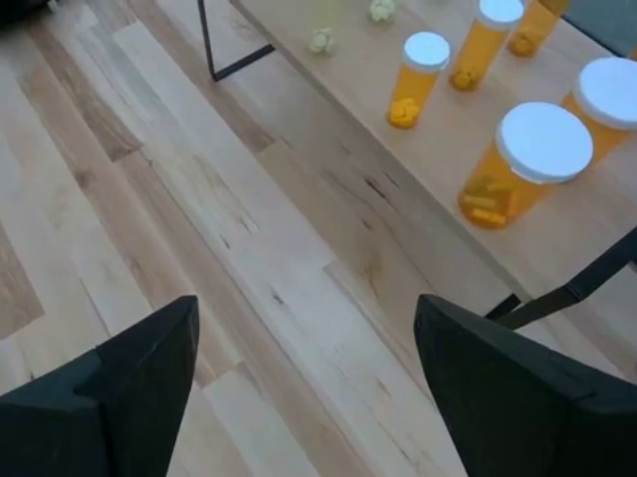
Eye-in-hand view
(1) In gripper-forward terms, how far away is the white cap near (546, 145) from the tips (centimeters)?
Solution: approximately 11.9cm
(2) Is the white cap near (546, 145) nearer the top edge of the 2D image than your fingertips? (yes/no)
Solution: yes
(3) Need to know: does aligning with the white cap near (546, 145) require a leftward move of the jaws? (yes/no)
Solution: no
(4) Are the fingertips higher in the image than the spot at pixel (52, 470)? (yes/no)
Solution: yes
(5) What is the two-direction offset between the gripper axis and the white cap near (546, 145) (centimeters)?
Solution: 12.7cm to the right / 2.6cm up
